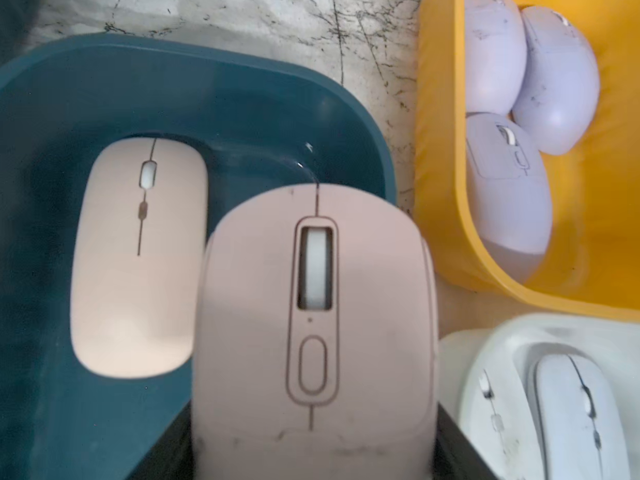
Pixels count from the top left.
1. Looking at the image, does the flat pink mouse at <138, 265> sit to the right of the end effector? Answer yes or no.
no
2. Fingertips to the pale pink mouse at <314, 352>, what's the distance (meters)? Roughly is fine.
0.04 m
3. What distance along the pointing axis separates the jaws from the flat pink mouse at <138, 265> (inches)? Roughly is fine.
3 in
